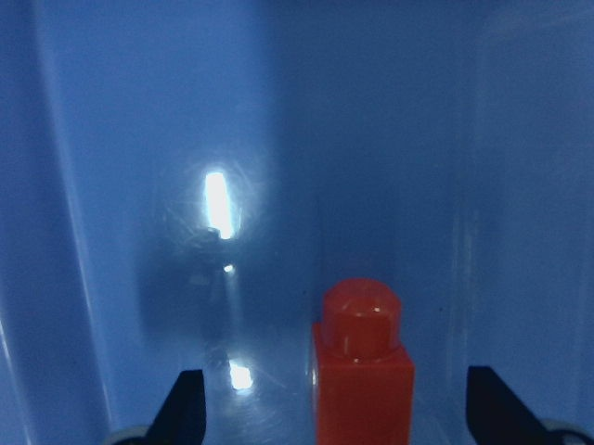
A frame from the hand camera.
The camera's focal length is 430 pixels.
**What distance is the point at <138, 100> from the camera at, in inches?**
About 5.7 in from the camera.

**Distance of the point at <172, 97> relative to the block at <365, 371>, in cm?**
It comes to 11.0 cm.

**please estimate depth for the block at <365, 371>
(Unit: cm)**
That's 13.9 cm.

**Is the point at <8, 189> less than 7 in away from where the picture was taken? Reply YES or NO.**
YES

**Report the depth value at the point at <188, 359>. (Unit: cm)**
It's roughly 16.5 cm from the lens.

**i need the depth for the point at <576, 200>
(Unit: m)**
Depth: 0.161 m.

